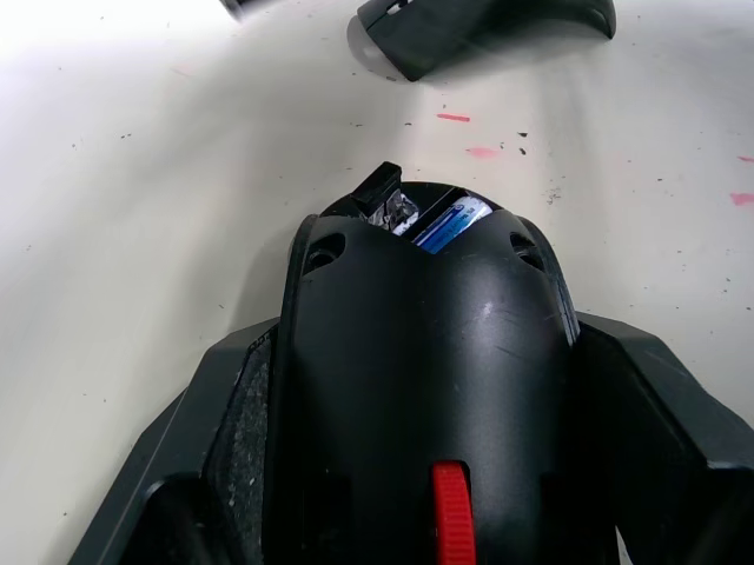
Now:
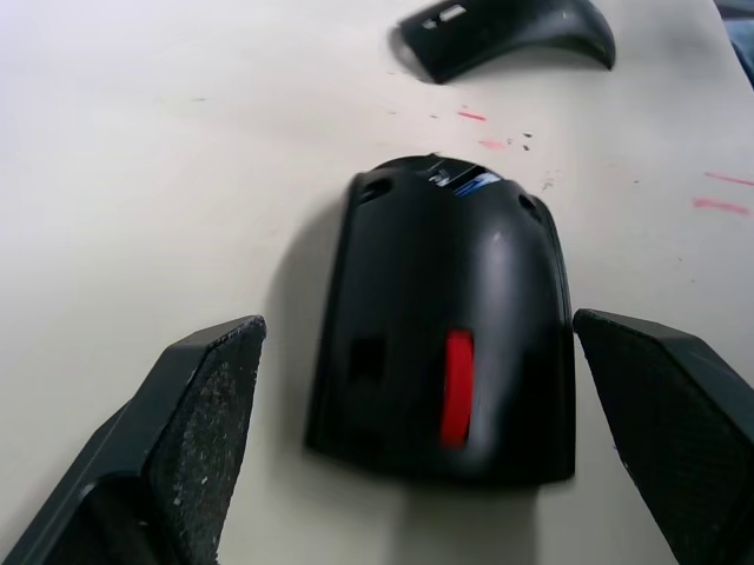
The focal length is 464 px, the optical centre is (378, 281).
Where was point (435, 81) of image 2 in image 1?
[406, 79]
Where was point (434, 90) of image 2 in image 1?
[406, 89]
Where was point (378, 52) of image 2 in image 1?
[339, 49]
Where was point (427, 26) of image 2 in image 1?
[390, 11]
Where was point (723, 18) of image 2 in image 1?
out of view
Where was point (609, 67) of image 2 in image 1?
[610, 36]
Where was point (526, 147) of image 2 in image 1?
[522, 150]
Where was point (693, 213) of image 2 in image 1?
[734, 214]
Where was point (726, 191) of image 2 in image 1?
out of view
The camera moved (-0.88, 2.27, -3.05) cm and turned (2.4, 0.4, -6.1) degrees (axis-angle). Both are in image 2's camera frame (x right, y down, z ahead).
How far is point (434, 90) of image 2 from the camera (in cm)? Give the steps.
Match in image 1: (406, 89)
Lens distortion: small
Corrected for the turn = (406, 89) rotated by (-2.4, -0.4, 6.1) degrees = (421, 115)
Shift in y = 115 - 90 = 25 px
Pixels from centre = 115 - 281 = -166 px
Depth = (focal length × move down - pixels from centre × move ahead) / shift = (464 × 2.27 - (-166) × (-3.05)) / 25 = (1053.28 - 506.3) / 25 = 546.98 / 25 = 21.9 cm
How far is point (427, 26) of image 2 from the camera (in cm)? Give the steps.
Match in image 1: (390, 11)
Lens distortion: small
Corrected for the turn = (390, 11) rotated by (-2.4, -0.4, 6.1) degrees = (413, 39)
Shift in x = 413 - 427 = -14 px
Pixels from centre = 413 - 378 = 35 px
Depth = (focal length × move right - pixels from centre × move ahead) / shift = (464 × (-0.88) - 35 × (-3.05)) / (-14) = (-408.32 - (-106.75)) / (-14) = -301.57 / (-14) = 21.5 cm
